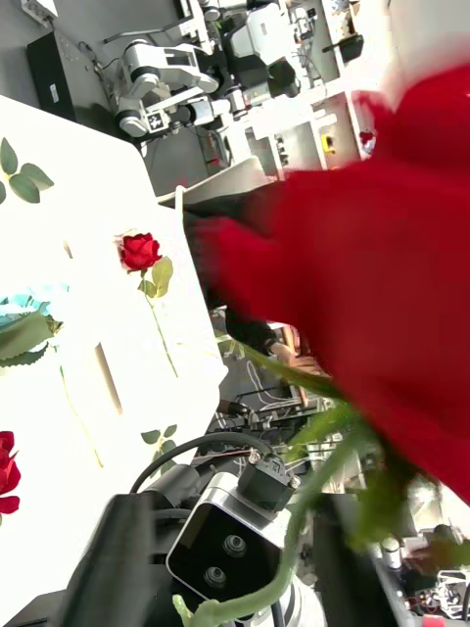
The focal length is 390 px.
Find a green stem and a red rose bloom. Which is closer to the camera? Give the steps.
Green stem: at (149, 304), depth ≈ 81.2 cm
Red rose bloom: at (139, 251), depth ≈ 73.5 cm
Compare the depths: 73.5 < 81.2
Answer: red rose bloom
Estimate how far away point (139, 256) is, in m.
0.74
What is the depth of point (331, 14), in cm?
343.6
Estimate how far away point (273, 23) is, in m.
2.05
